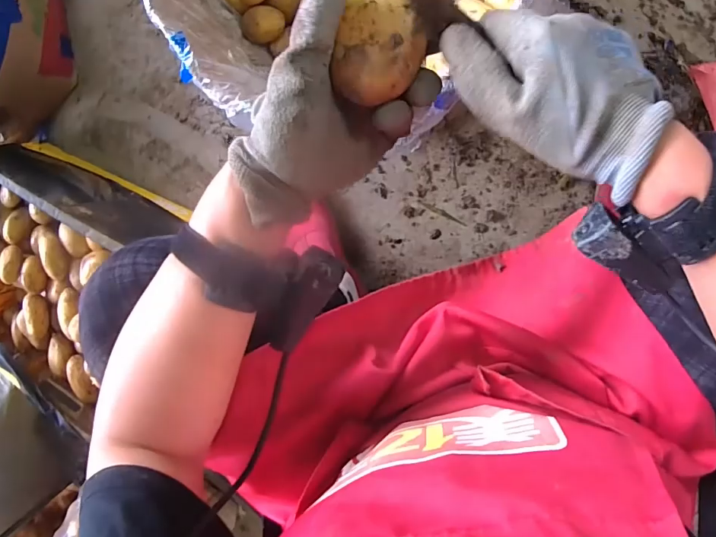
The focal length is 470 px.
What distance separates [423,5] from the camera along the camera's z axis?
0.713 ft

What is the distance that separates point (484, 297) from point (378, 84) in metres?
0.308

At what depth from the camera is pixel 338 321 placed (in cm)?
43.3

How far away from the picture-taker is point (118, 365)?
277mm

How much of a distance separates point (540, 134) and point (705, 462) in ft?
1.103

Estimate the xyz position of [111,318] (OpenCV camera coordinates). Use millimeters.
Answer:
(-185, 35, 312)

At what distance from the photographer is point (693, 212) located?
0.192 metres

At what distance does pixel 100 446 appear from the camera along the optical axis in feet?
0.869

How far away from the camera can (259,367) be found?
0.368 m

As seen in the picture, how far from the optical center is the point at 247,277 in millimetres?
273

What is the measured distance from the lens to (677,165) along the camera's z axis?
0.630ft

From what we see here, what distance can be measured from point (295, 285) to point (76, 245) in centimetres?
57.1

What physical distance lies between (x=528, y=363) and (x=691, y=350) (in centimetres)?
15.3

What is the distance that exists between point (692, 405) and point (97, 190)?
2.818ft

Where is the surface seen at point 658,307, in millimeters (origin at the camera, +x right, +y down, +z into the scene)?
(233, 31, 311)

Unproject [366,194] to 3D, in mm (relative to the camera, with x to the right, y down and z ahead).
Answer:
(12, -113, 707)

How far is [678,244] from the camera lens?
205mm
